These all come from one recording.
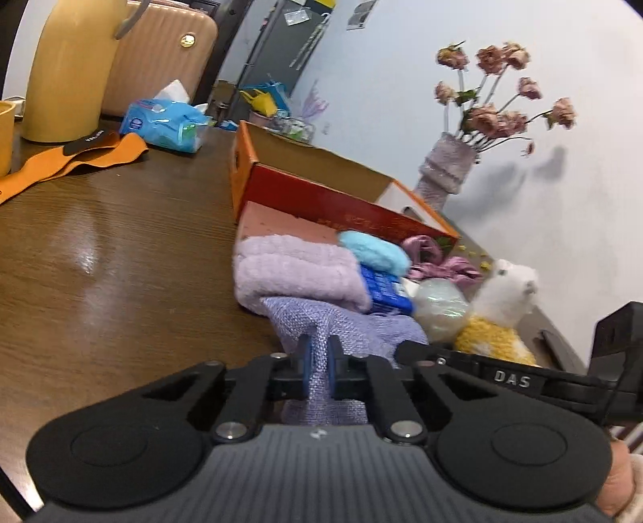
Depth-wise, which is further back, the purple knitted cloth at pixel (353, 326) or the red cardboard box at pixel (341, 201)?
The red cardboard box.

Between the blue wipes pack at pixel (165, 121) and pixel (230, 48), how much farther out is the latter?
3079 millimetres.

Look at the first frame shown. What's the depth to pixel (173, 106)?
374 millimetres.

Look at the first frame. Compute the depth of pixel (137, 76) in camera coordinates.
375 millimetres.

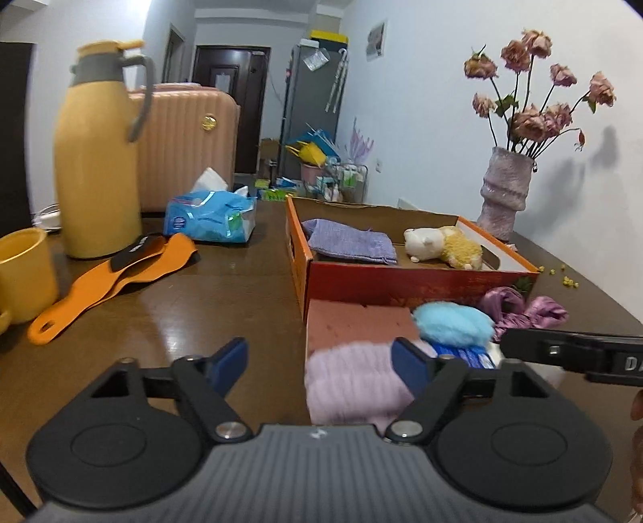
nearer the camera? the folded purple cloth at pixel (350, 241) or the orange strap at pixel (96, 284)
The orange strap.

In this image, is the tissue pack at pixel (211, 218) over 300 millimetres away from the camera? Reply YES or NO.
YES.

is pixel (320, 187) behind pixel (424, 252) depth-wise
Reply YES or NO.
YES.

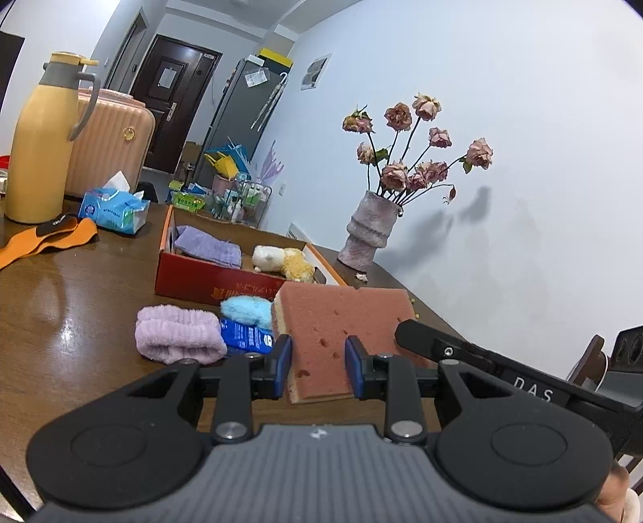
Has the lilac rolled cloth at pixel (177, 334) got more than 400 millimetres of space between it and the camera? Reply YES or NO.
NO.

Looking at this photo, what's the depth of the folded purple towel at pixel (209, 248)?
547 millimetres.

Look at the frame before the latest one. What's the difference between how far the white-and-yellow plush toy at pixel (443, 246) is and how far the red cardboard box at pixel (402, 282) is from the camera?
173 millimetres.

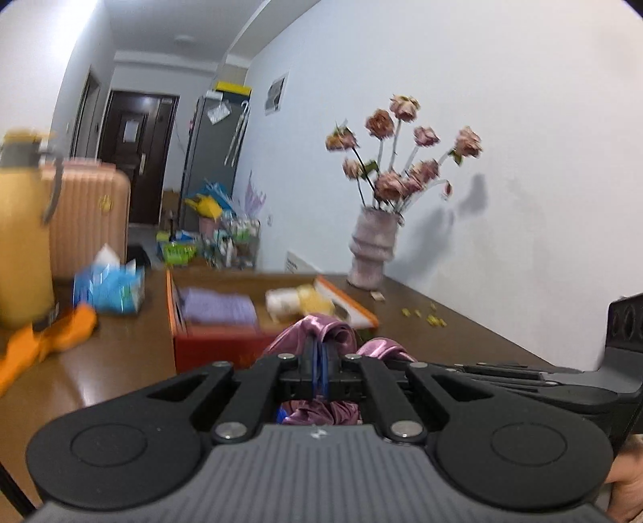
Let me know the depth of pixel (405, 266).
1055 millimetres.

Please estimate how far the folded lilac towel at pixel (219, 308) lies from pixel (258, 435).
483 millimetres.

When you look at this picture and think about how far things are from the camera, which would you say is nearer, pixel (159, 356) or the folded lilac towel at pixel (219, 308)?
Pixel (159, 356).

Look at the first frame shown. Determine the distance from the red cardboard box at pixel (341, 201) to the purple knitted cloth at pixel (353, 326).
177 millimetres.

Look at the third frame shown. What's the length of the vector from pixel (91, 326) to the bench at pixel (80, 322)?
16 millimetres.

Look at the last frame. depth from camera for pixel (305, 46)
1826 millimetres.

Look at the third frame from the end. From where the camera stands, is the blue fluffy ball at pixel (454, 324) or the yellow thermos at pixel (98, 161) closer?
The blue fluffy ball.

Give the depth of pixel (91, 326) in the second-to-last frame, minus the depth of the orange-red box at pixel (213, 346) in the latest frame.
-86 millimetres.

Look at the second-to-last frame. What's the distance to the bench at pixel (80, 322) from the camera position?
266 millimetres.

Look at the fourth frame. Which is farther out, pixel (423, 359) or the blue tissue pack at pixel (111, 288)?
Pixel (423, 359).

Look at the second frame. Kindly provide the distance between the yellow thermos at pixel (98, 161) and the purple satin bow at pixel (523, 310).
563 millimetres.

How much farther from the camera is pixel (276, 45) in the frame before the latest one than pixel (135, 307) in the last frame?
2578 millimetres.

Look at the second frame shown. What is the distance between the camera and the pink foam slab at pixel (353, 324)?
256 millimetres.

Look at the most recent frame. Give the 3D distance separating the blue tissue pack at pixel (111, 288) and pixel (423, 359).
591 millimetres.

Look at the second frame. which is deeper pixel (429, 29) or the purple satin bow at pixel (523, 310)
Pixel (429, 29).

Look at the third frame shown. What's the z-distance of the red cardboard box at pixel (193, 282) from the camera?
404 millimetres.

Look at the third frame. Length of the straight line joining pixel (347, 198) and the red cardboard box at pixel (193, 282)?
1155 millimetres.

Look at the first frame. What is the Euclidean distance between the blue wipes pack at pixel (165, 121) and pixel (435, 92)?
706 millimetres.

